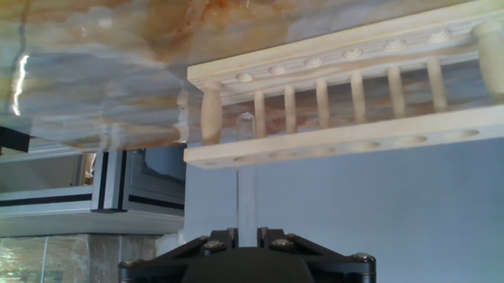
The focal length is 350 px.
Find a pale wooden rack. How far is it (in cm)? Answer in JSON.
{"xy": [446, 35], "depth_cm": 25.2}
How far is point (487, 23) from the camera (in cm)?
23.7
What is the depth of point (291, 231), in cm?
61.9
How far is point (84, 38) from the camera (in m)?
0.264
